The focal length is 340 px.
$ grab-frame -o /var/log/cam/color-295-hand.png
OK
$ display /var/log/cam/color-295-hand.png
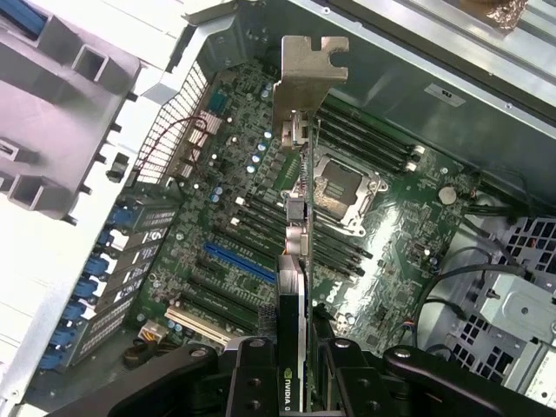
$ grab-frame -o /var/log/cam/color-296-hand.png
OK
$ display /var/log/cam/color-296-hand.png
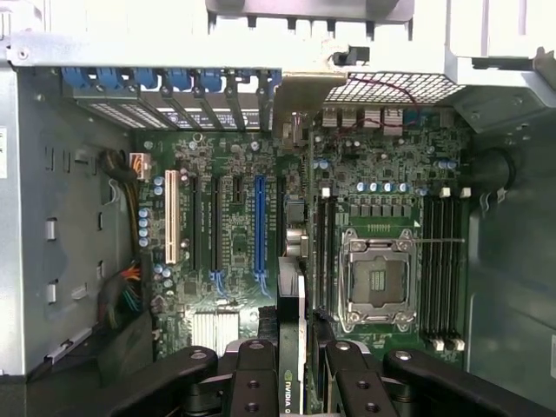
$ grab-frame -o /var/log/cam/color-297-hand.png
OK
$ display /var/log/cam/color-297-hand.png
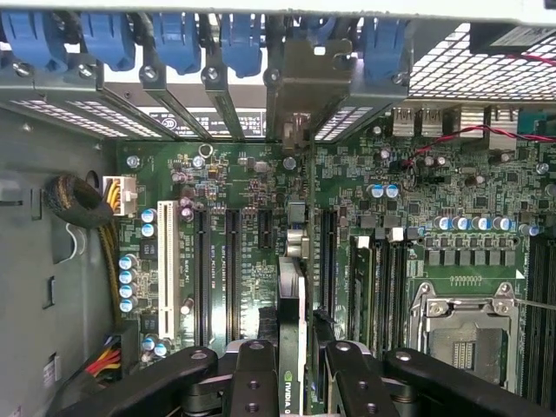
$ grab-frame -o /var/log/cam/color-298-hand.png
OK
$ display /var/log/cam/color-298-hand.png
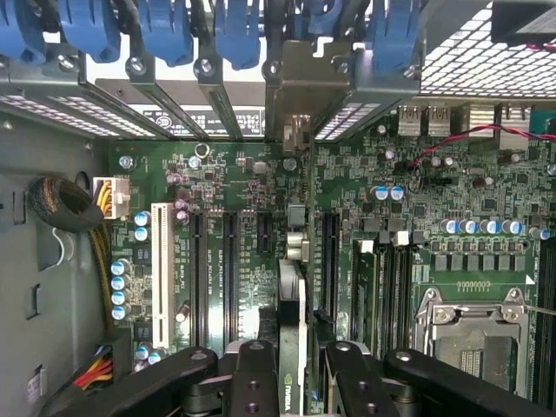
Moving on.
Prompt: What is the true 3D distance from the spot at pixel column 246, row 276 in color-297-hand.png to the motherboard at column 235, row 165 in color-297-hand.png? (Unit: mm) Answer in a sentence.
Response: They're about 73 mm apart.

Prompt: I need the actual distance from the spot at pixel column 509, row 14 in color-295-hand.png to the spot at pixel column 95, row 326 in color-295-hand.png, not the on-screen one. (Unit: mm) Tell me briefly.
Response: Somewhere around 546 mm.

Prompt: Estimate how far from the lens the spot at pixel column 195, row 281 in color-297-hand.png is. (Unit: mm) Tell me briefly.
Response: 220 mm from the camera.

